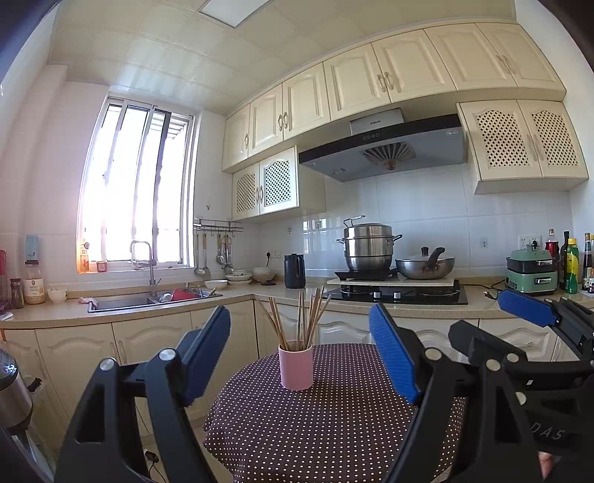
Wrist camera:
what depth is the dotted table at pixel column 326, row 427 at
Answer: 332 millimetres.
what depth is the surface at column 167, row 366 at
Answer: 69 millimetres.
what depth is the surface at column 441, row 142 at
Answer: 868 millimetres.
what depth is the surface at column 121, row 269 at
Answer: 1225 millimetres.
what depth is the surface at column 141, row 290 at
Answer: 1254 millimetres.
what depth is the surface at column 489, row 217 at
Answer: 997 millimetres.
